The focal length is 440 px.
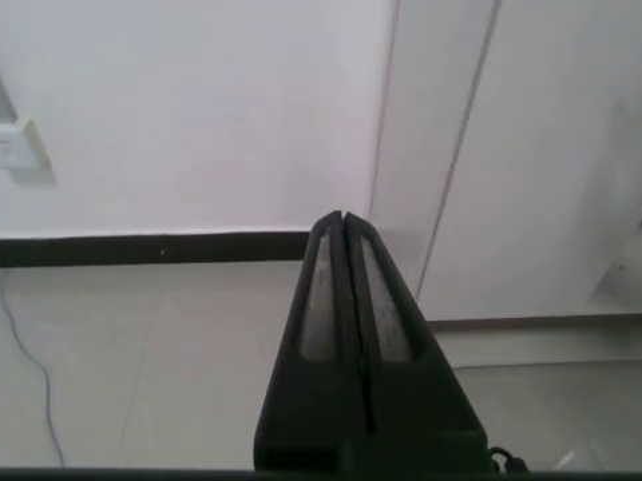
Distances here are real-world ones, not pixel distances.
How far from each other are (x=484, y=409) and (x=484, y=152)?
0.415m

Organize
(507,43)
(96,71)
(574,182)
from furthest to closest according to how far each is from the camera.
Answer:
1. (96,71)
2. (574,182)
3. (507,43)

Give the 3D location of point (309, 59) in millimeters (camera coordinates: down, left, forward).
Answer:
(-244, 16, 586)

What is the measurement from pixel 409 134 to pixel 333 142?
17.2 cm

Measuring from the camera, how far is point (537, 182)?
17.21 inches

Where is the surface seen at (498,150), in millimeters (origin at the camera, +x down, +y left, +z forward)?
(-83, -162, 405)

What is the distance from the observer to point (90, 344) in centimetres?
67.2

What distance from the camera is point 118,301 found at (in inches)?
28.65

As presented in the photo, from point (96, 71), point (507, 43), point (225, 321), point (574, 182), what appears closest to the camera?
point (507, 43)

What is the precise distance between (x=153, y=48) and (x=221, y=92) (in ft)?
0.331

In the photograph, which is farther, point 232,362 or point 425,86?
point 232,362

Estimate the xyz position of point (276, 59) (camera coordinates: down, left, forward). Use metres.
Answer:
(-0.242, 0.061, 0.582)

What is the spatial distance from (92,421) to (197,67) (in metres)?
0.509

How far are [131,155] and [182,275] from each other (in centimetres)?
23.2

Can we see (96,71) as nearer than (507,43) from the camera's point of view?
No

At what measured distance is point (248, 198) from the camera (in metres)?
0.724

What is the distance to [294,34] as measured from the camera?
56.3 centimetres

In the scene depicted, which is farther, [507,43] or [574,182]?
[574,182]

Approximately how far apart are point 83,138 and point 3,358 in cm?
36.2

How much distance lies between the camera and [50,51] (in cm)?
54.5

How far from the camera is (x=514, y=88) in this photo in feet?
1.201

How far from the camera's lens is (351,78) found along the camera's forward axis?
1.993 ft

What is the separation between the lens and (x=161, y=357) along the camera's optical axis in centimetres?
66.6
